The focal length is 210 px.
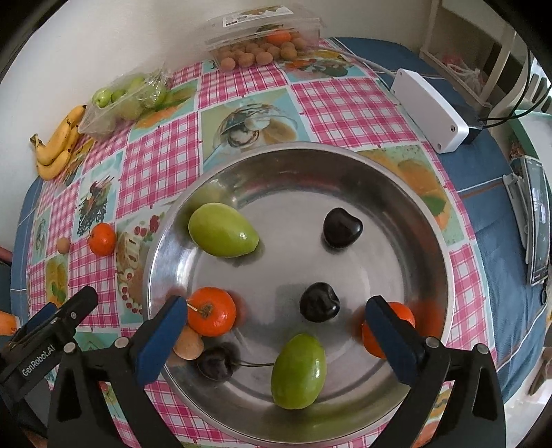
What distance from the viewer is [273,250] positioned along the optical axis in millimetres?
172

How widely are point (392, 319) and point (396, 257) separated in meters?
0.09

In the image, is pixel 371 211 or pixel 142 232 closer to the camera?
pixel 371 211

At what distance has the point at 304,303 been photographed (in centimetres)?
14.1

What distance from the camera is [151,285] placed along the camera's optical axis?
0.14m

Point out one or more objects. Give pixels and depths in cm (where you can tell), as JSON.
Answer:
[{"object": "white box", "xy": [430, 114], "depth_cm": 16.4}, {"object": "steel plate", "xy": [431, 221], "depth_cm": 12.7}, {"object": "tan longan", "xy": [188, 345], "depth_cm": 13.3}, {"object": "phone", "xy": [536, 221]}]

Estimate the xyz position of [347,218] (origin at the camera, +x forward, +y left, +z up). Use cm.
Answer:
(14.7, -5.2, 1.3)

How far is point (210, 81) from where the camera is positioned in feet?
0.87

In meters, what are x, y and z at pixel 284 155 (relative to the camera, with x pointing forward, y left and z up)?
(0.164, -0.008, 0.066)

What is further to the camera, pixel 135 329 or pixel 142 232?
pixel 142 232

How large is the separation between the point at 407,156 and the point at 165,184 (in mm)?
265

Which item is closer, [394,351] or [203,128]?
[394,351]

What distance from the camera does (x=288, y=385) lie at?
4.39 inches

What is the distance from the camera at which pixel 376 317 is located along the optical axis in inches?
3.65

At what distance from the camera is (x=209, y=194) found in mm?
166

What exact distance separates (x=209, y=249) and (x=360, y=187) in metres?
0.13

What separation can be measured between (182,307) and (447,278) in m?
0.18

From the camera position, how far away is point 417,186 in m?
0.17
